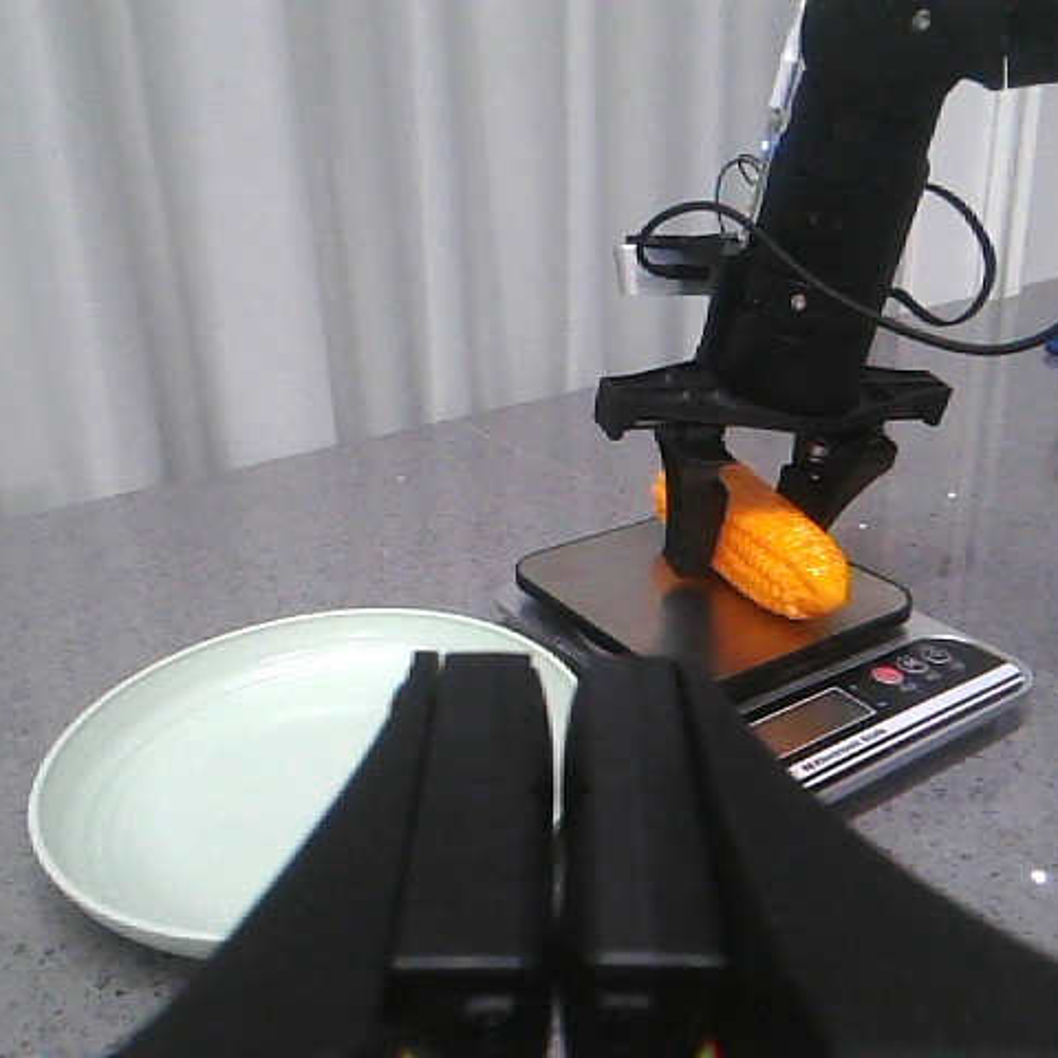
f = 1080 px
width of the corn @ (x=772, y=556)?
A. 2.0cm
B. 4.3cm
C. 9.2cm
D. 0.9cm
B

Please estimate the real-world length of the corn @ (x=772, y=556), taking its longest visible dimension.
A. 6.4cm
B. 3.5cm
A

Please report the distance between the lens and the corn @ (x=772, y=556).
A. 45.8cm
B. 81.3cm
A

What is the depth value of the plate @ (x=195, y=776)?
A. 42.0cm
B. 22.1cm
A

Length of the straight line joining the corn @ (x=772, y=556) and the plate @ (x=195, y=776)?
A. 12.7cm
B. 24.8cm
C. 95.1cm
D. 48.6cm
B

